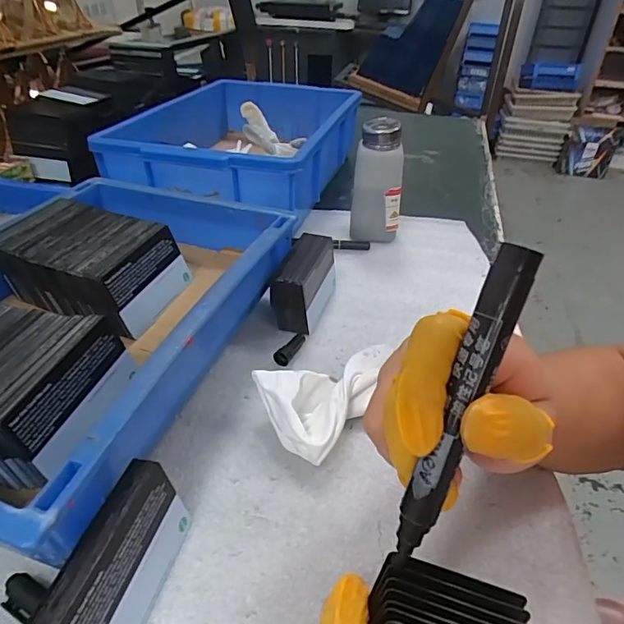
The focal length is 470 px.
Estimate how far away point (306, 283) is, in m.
0.414
